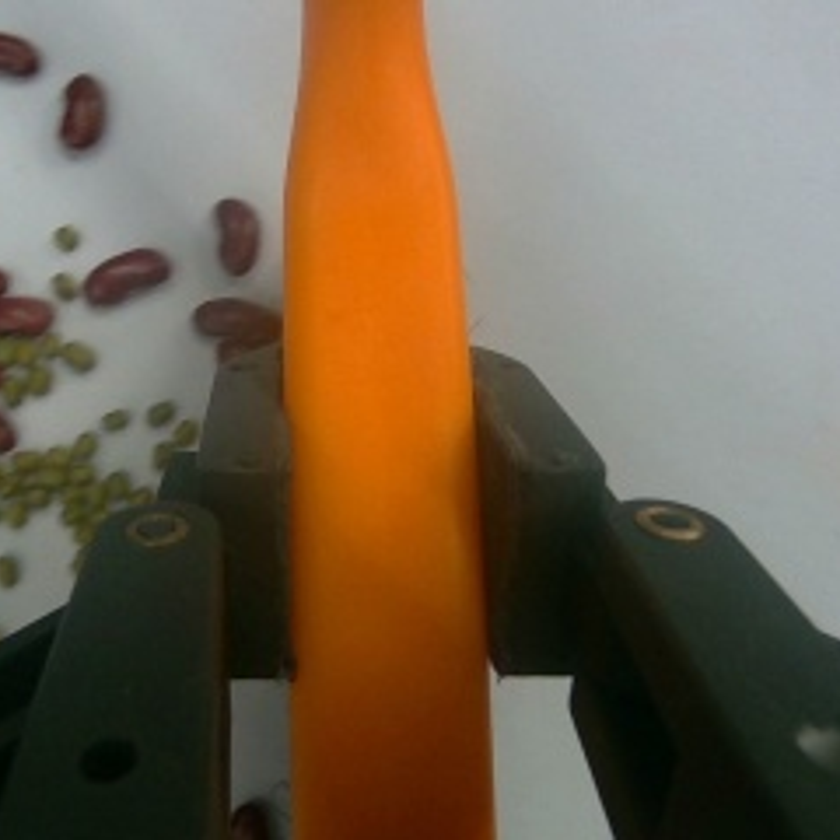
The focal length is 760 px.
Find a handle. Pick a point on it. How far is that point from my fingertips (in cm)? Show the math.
Where the fingertips would meet: pixel (370, 478), depth ≈ 11.2 cm
Handle: pixel (365, 264), depth ≈ 8.3 cm
Ahead = object depth - fingertip depth = 8.3 - 11.2 = -2.9 cm
Right of the fingertips ≈ -0.3 cm
Down from the fingertips ≈ -2.5 cm
Total distance = √(ahead² + right² + down²) = √((-2.9)² + (-0.3)² + (-2.5)²) = 3.8 cm
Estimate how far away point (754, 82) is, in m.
0.19
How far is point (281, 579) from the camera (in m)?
0.08
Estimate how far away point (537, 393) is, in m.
0.09
